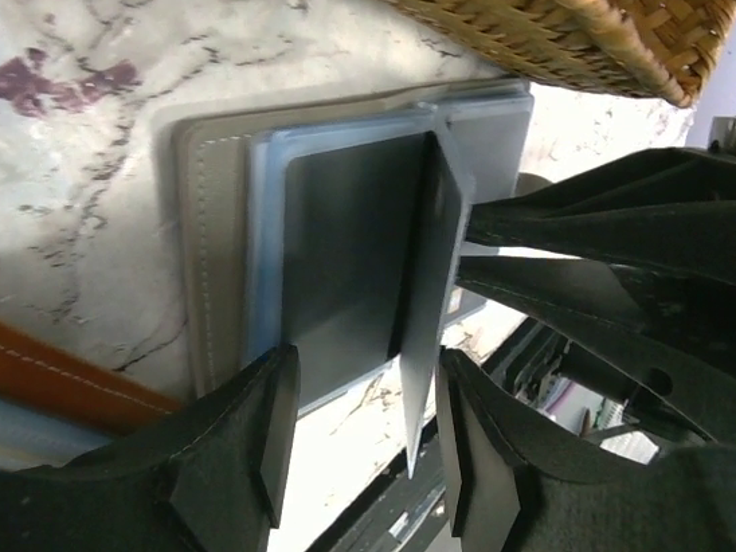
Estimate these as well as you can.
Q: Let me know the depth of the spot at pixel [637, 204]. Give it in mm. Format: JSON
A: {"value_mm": 154}
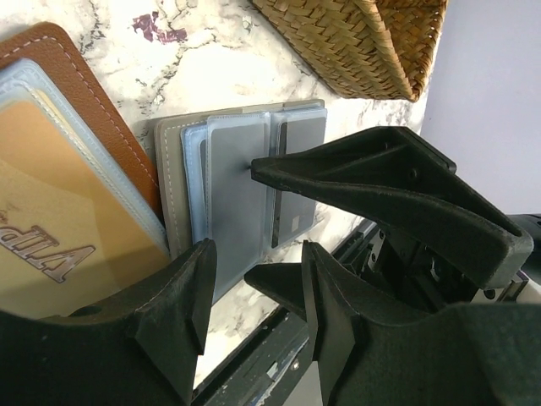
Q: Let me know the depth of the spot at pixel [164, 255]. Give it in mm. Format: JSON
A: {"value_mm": 147}
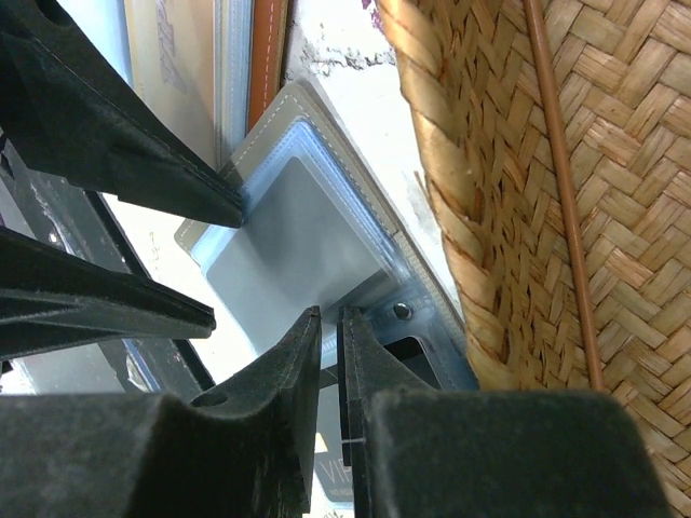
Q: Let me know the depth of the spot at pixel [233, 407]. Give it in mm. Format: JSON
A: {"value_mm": 67}
